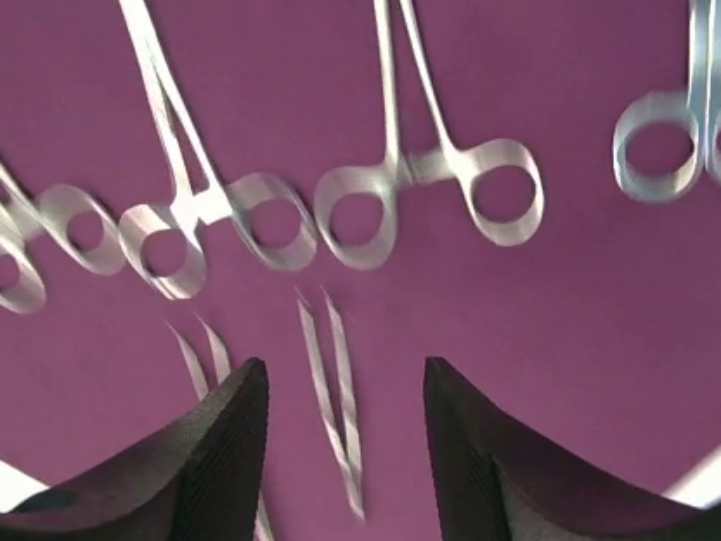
Give me the range from the camera to point 550,75. (Unit: meters) No need to be exact. Leave out the unit. -> 0.20
Checking: how far is point 650,188 from my camera right now? (Unit: meters) No need to be exact. Leave out the unit. -> 0.21
Quick one: depth of point 711,297? (Unit: meters) No need to be exact. Leave out the unit. -> 0.22
What's the distance to point 59,413 from the camera position? (Unit: meters) No need to be exact. Leave out the unit. -> 0.25
